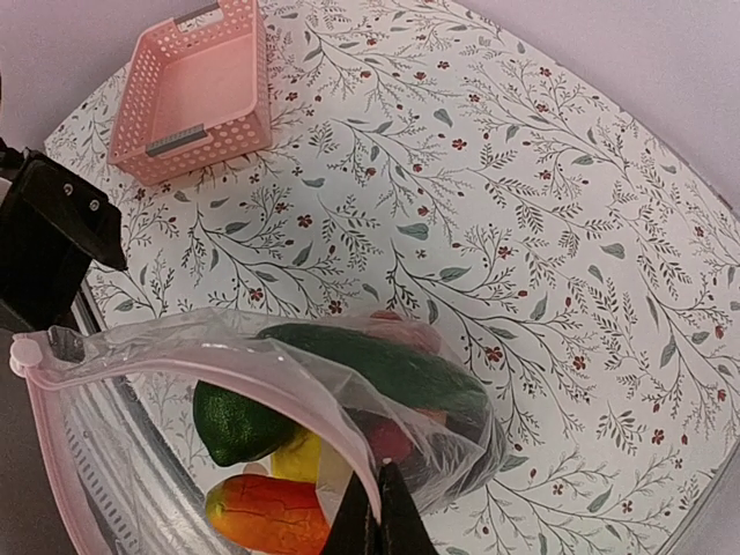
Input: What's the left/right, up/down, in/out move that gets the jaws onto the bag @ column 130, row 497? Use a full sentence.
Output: The gripper-frame move from the fingertips to the bag @ column 130, row 497 is 280 mm left, 292 mm down and 142 mm forward.
